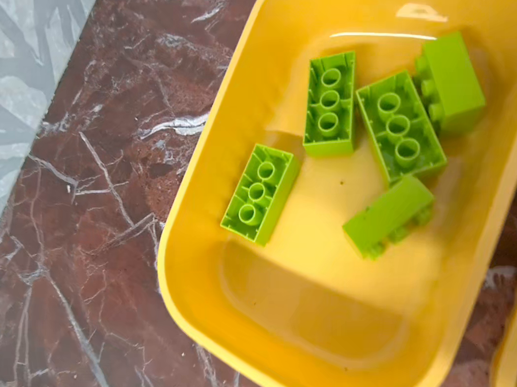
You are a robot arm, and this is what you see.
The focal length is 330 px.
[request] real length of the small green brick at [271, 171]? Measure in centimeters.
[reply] 6.5
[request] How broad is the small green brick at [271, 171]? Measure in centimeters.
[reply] 3.7
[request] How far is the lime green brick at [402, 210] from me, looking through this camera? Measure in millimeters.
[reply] 186
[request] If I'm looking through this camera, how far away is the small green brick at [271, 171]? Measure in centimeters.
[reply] 24.8
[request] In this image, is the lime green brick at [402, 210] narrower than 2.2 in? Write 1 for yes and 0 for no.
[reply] 1
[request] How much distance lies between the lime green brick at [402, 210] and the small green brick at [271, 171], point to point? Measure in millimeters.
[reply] 94
